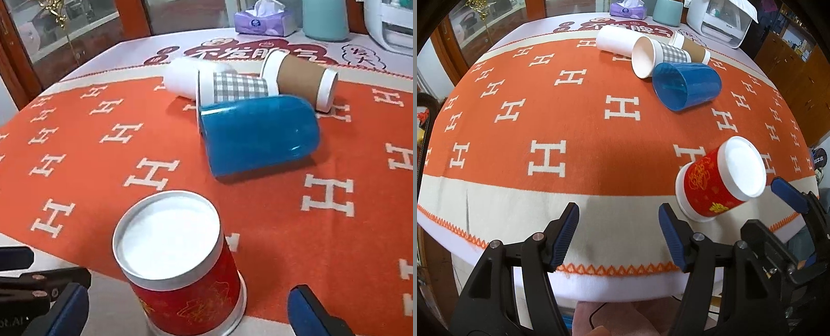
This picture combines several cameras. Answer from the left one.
| the red paper cup @ (185,272) depth (from camera) | 11.8 cm |
| the spot at (84,22) depth | 154.0 cm |
| dist the red paper cup @ (185,272) to the brown cup @ (303,75) | 28.8 cm |
| the brown cup @ (303,75) z-depth | 32.1 cm |
| the spot at (99,150) camera range | 36.2 cm |
| distance from the blue plastic cup @ (257,136) to the tissue box @ (264,20) | 54.7 cm |
| estimated depth of the blue plastic cup @ (257,136) | 24.7 cm |
| depth to the spot at (27,190) | 32.8 cm |
